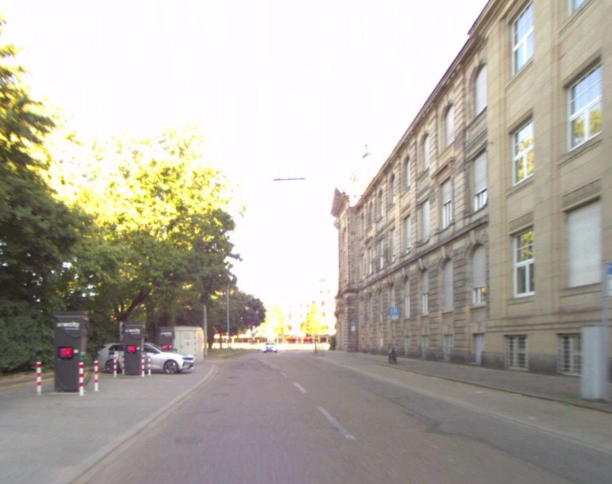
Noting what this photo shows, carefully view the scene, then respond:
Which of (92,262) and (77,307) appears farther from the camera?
(77,307)

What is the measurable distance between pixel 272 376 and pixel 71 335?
972cm

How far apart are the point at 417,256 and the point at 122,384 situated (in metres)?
20.9

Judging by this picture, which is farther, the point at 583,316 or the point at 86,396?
the point at 583,316

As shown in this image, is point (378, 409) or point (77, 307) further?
point (77, 307)

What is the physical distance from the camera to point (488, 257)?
70.3ft

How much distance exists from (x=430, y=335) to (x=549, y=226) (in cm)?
1192

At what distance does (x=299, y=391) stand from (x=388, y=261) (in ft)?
83.7

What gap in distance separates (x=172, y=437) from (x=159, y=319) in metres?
36.5

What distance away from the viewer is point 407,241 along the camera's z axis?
34402 mm

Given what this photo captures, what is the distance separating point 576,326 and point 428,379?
531 centimetres

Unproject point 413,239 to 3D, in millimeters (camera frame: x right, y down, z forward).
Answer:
(7080, 61, 32034)

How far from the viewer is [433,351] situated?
26.5 meters

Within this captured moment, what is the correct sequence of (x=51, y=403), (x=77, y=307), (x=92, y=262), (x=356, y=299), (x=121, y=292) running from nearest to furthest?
(x=51, y=403) → (x=92, y=262) → (x=77, y=307) → (x=121, y=292) → (x=356, y=299)

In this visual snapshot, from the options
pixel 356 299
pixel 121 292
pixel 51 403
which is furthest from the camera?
pixel 356 299

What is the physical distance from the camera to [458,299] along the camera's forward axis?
2405cm

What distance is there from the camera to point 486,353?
20.2m

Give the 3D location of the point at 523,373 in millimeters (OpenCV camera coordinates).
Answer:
(8402, 5203, 17614)

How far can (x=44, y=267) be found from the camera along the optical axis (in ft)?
54.1

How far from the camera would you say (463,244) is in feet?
79.5

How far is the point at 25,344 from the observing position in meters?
15.7

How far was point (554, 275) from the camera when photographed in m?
16.5

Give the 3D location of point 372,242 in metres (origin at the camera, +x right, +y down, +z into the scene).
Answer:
(5.91, 0.34, 43.04)
